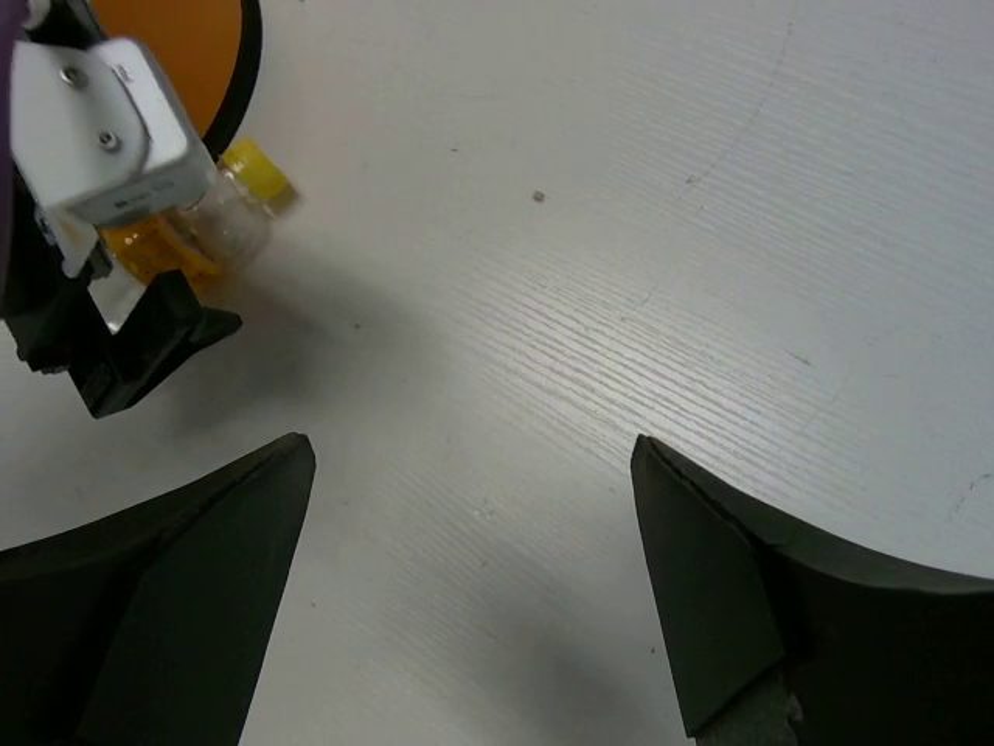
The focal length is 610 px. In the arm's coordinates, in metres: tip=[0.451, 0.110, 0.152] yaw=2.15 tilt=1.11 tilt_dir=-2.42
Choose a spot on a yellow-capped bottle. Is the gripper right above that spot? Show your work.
Yellow-capped bottle: at (225, 218)
Going straight down, the gripper lands at: (560, 478)
Offset right in the picture ≈ -0.177 m
Offset up in the picture ≈ 0.137 m
Picture right, in the arm's axes = (cos(yaw), sin(yaw)) = (cos(2.15), sin(2.15)) = (-0.547, 0.837)
Picture up, in the arm's axes = (-sin(yaw), cos(yaw)) = (-0.837, -0.547)
Move = offset right * picture right + offset up * picture up = -0.177 * (-0.547, 0.837) + 0.137 * (-0.837, -0.547) = (-0.018, -0.223) m
Target = tip + move = (0.451, 0.110) + (-0.018, -0.223) = (0.433, -0.113) m
Distance to move = sqrt((-0.018)^2 + (-0.223)^2) = 0.224 m
Lined up (within 0.02 m)? 0.224 >= 0.02, so no
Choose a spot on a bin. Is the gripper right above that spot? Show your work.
Bin: at (188, 38)
Going straight down, the gripper lands at: (560, 478)
Offset right in the picture ≈ -0.205 m
Offset up in the picture ≈ 0.245 m
Picture right, in the arm's axes = (cos(yaw), sin(yaw)) = (cos(2.15), sin(2.15)) = (-0.547, 0.837)
Picture up, in the arm's axes = (-sin(yaw), cos(yaw)) = (-0.837, -0.547)
Move = offset right * picture right + offset up * picture up = -0.205 * (-0.547, 0.837) + 0.245 * (-0.837, -0.547) = (-0.093, -0.306) m
Target = tip + move = (0.451, 0.110) + (-0.093, -0.306) = (0.358, -0.196) m
Distance to move = sqrt((-0.093)^2 + (-0.306)^2) = 0.320 m
Lined up (within 0.02 m)? 0.320 >= 0.02, so no
